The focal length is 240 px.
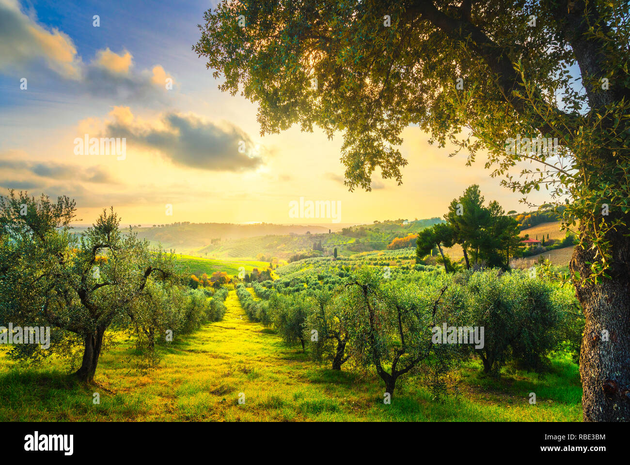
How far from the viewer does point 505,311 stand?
58.9 feet

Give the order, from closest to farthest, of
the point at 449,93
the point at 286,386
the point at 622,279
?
the point at 622,279 < the point at 449,93 < the point at 286,386

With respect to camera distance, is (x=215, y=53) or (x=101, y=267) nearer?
(x=215, y=53)

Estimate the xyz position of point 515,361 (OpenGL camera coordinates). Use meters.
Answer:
(16.32, -10.51, -19.80)

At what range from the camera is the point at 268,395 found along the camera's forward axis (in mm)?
13711

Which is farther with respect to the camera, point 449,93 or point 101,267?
point 101,267

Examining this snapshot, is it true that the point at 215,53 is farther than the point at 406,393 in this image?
No

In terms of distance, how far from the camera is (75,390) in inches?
459

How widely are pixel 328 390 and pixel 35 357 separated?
15.3 meters

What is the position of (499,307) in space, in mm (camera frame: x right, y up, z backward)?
(13776, -5612, -18203)

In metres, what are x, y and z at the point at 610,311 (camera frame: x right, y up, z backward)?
(6.53, -1.75, -5.38)

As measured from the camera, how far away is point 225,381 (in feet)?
53.5

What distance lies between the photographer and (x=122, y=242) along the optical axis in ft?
46.3

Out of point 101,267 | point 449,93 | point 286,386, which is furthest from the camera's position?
point 286,386

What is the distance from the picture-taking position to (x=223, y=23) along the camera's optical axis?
762 cm

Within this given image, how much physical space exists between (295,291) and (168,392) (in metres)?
41.5

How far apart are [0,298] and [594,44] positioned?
21258 millimetres

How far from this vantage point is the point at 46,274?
436 inches

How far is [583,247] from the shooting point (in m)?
5.31

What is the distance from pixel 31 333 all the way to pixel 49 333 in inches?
22.6

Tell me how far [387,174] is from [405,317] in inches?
322

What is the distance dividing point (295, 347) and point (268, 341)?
5.76 m

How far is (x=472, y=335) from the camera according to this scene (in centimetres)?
1703
